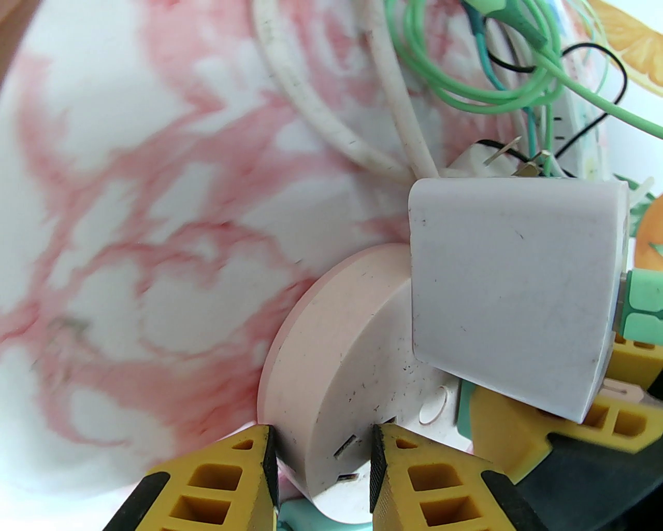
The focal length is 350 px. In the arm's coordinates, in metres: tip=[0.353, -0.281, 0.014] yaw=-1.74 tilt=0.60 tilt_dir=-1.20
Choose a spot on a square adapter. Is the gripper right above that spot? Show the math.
Square adapter: pixel (512, 291)
Where the gripper would land: (302, 428)
Error right in the picture ≈ 0.023 m
Error up in the picture ≈ 0.047 m
Picture right, in the arm's axes = (cos(yaw), sin(yaw)) = (cos(-1.74), sin(-1.74)) = (-0.168, -0.986)
Picture up, in the arm's axes = (-sin(yaw), cos(yaw)) = (0.986, -0.168)
Move = error right * picture right + error up * picture up = 0.023 * (-0.168, -0.986) + 0.047 * (0.986, -0.168) = (0.042, -0.031) m
Goal = tip + move = (0.353, -0.281) + (0.042, -0.031) = (0.395, -0.312) m
Length of the move = sqrt(0.042^2 + (-0.031)^2) = 0.052 m
Lined up (within 0.02 m)? 0.052 >= 0.02, so no
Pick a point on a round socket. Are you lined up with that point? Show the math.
Round socket: pixel (320, 383)
Where the gripper would land: (302, 428)
Error right in the picture ≈ 0.001 m
Error up in the picture ≈ 0.019 m
Picture right, in the arm's axes = (cos(yaw), sin(yaw)) = (cos(-1.74), sin(-1.74)) = (-0.168, -0.986)
Picture up, in the arm's axes = (-sin(yaw), cos(yaw)) = (0.986, -0.168)
Move = error right * picture right + error up * picture up = 0.001 * (-0.168, -0.986) + 0.019 * (0.986, -0.168) = (0.019, -0.004) m
Goal = tip + move = (0.353, -0.281) + (0.019, -0.004) = (0.372, -0.285) m
Length of the move = sqrt(0.019^2 + (-0.004)^2) = 0.019 m
Lined up (within 0.02 m)? 0.019 < 0.02, so yes
